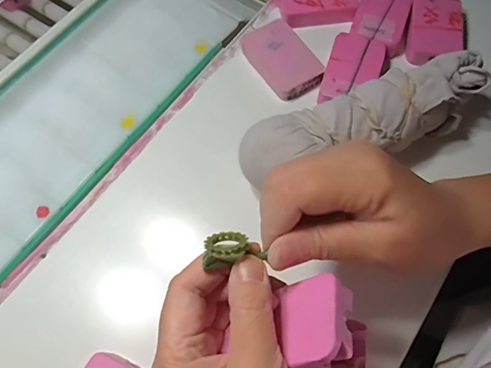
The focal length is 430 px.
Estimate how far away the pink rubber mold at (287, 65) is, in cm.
38.7
